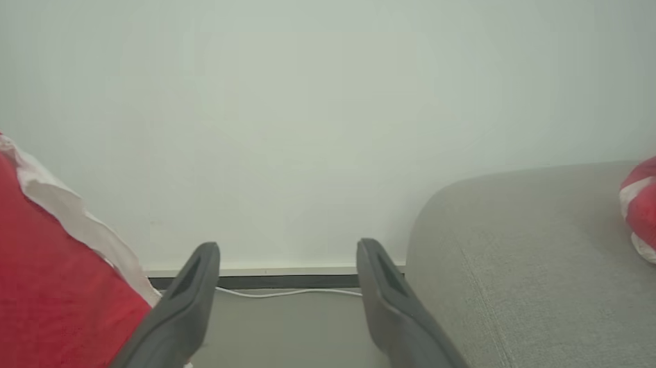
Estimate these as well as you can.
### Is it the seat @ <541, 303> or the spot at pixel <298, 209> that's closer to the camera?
The seat @ <541, 303>.

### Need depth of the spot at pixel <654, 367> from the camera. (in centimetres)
22.2 cm.

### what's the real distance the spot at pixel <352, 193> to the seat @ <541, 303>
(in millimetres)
458 mm.

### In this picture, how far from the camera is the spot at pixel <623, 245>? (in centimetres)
32.4 cm.

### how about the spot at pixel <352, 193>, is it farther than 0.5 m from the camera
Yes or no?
Yes.

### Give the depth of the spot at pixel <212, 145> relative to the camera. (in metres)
0.687 m.

